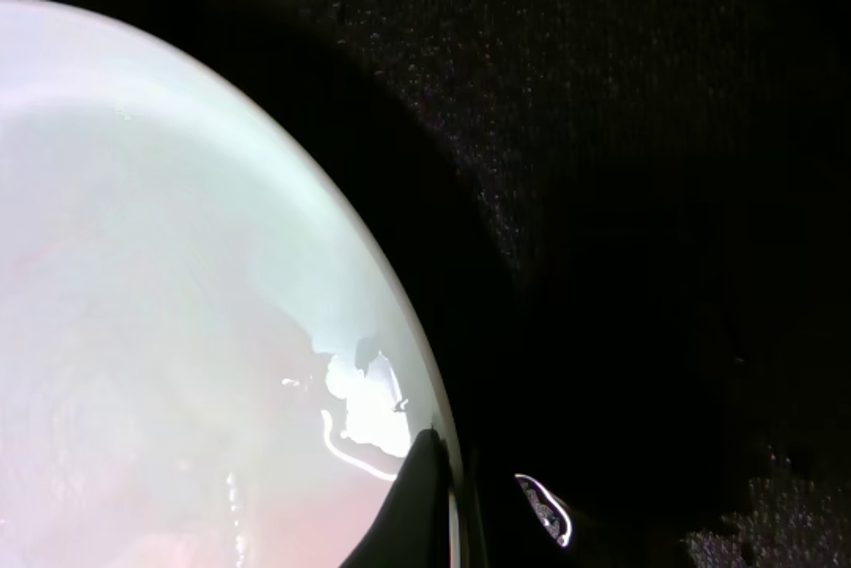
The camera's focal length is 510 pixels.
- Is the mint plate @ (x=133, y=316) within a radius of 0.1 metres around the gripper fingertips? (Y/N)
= Y
